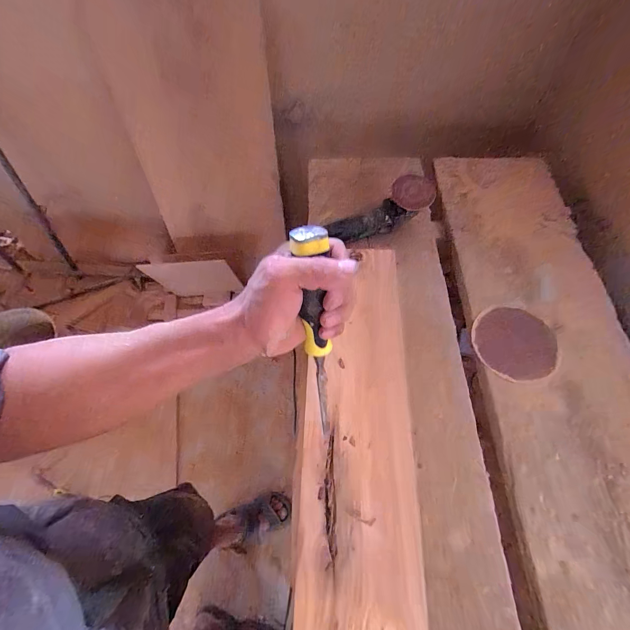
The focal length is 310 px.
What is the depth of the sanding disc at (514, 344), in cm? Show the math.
Endpoints: (471, 343), (557, 343)
Actual size ≈ 17.5 cm
Size in the image = 557 - 471 = 86 px
Depth = focal length × actual size / size in the image = 310 × 17.5 / 86 = 63.1 cm
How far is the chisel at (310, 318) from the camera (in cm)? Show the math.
Endpoints: (318, 226), (323, 433)
Actual size ≈ 21.0 cm
Size in the image = √((323 - 318)² + (433 - 226)²) = 207 px
Depth = focal length × actual size / size in the image = 310 × 21.0 / 207 = 31.4 cm
